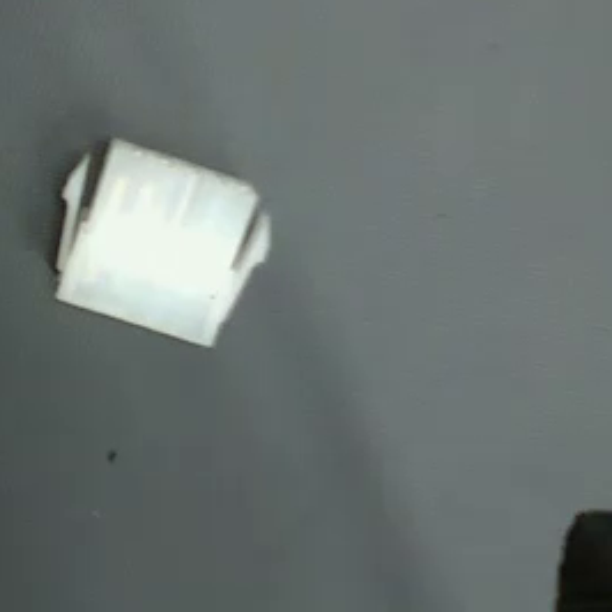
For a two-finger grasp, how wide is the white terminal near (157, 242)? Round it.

3 centimetres

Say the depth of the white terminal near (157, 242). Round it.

20 centimetres

